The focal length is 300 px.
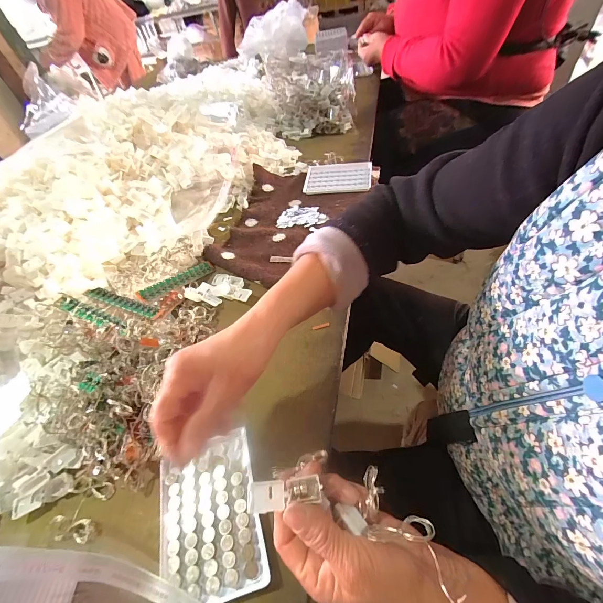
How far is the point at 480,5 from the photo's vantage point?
0.704 metres

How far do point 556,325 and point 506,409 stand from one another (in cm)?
8.1

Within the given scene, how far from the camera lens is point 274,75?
75.2 cm

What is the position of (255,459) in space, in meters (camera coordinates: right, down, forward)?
(-0.047, 0.160, 0.307)

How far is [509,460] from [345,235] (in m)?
0.237

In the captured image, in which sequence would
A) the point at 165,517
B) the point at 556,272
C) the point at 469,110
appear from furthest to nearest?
the point at 469,110 > the point at 165,517 > the point at 556,272

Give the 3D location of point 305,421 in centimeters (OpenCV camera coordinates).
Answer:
(0.4, 13.0, 32.8)

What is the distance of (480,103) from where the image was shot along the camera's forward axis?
2.883 feet

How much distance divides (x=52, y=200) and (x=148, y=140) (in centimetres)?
21.8

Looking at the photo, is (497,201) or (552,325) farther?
(497,201)

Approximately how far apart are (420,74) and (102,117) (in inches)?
32.60

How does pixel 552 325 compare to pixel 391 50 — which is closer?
pixel 552 325

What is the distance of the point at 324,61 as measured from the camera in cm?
114.8

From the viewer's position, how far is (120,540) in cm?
28.7

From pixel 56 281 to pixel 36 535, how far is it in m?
0.324

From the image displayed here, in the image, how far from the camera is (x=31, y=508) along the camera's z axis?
31.3 cm

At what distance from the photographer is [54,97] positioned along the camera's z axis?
0.924m

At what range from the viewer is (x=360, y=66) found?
1081 mm

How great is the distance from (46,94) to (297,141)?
32.35 inches

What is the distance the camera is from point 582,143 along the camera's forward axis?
0.614ft

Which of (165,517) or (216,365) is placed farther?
(165,517)

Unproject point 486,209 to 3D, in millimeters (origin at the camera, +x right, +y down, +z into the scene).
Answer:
(156, -78, 254)

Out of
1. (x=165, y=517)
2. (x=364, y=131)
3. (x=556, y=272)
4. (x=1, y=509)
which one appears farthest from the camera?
(x=364, y=131)
